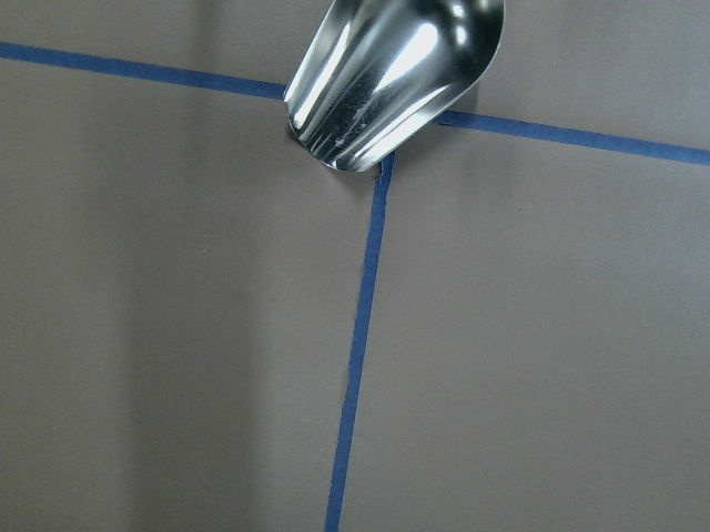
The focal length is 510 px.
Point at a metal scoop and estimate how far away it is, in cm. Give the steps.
Position in the image: (385, 63)
Endpoints: (290, 85), (472, 85)
Size in the image = 472 - 290 = 182 px
Physical size ≈ 11.2 cm
Depth = focal length × physical size / size in the image = 510 × 11.2 / 182 = 31.4 cm
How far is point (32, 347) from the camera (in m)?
0.350
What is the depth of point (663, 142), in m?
0.348
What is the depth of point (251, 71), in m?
0.335
